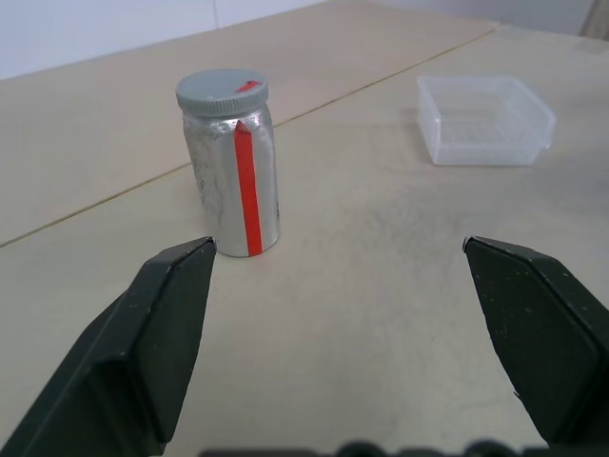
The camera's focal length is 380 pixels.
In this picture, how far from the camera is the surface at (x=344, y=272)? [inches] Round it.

10 in

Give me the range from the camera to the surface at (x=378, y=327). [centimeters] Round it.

21 cm

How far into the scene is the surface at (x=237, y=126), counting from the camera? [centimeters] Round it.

21 cm

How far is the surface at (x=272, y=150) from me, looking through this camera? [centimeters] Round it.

23 cm

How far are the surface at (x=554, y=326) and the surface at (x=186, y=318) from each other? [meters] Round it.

0.07 m

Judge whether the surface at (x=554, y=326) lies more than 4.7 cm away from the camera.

yes

